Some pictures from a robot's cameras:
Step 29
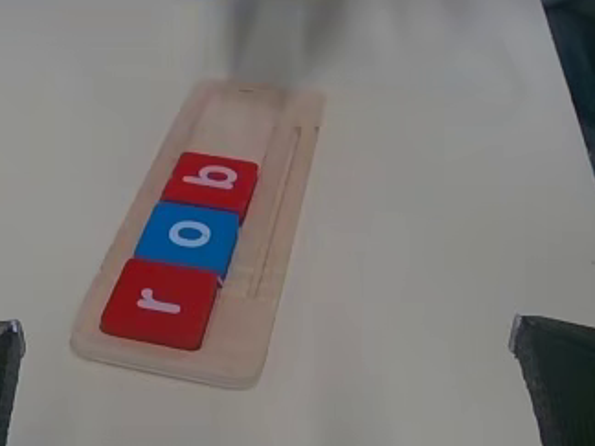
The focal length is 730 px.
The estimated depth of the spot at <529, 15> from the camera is 45.2 centimetres.
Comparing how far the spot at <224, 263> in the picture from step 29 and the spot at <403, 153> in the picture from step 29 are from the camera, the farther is the spot at <403, 153> in the picture from step 29.
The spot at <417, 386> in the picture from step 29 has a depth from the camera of 22.2 centimetres.
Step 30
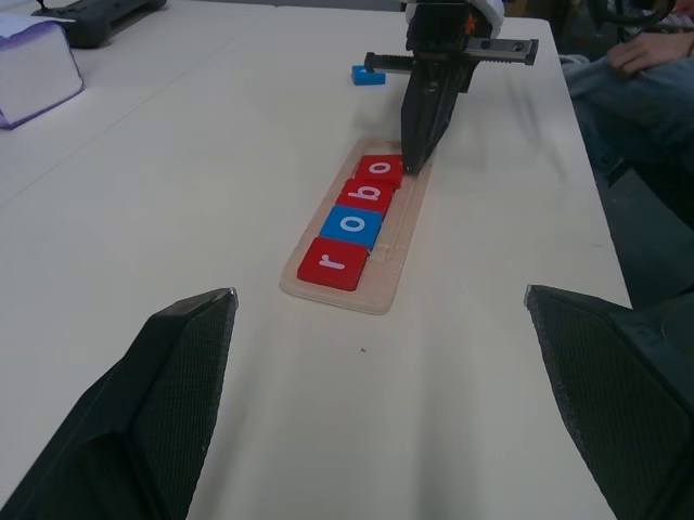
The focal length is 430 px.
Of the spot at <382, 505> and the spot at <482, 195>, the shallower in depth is the spot at <382, 505>.
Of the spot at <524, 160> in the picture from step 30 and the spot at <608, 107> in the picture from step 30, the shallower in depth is the spot at <524, 160> in the picture from step 30.
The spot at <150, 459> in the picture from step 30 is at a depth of 6.2 centimetres.
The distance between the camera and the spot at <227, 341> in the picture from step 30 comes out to 9.9 centimetres.
